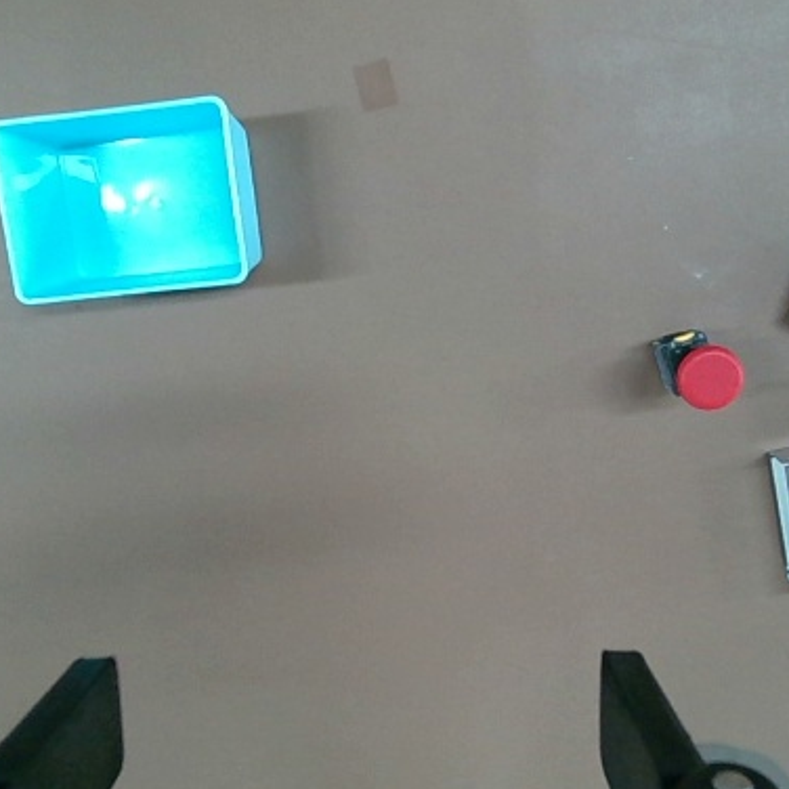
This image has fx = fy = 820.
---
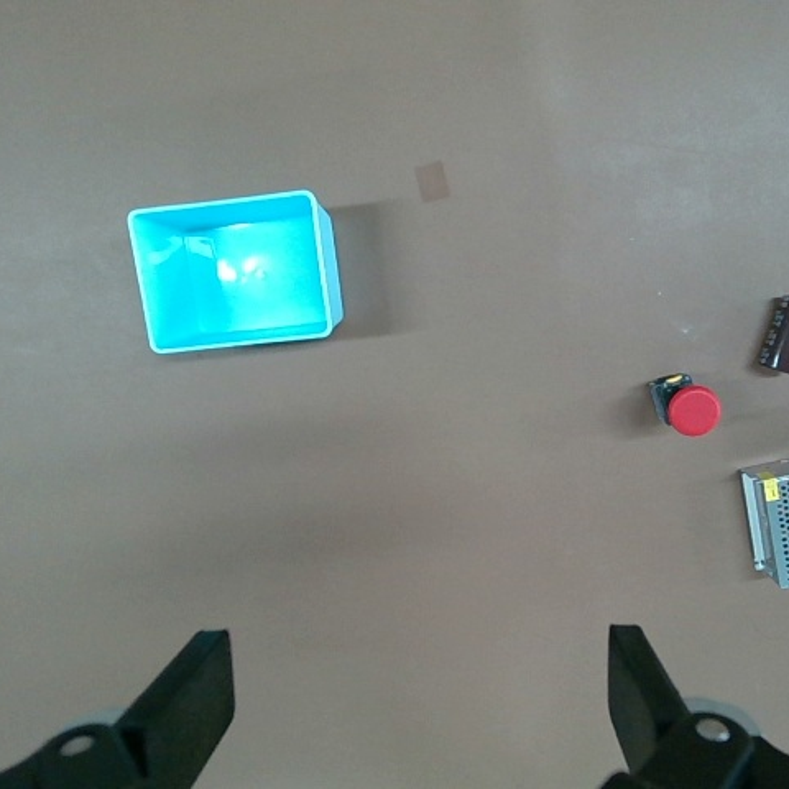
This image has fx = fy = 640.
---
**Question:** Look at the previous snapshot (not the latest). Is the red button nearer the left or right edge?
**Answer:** right

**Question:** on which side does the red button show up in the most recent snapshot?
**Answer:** right

